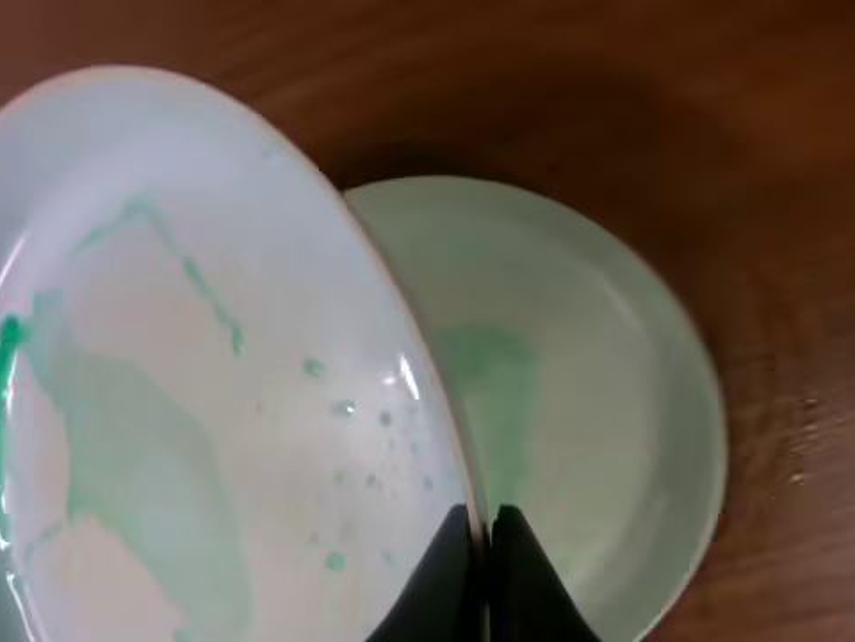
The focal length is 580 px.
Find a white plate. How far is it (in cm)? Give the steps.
Pixel: (567, 345)
Endpoints: (483, 182), (674, 597)
Apparent span = √((674 − 483)² + (597 − 182)²) = 457 px
Actual span ≈ 16.8 cm
Depth = focal length × actual span / apparent span = 580 × 16.8 / 457 = 21.3 cm
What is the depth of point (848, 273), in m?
0.20
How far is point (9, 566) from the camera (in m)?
0.14
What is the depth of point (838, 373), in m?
0.20
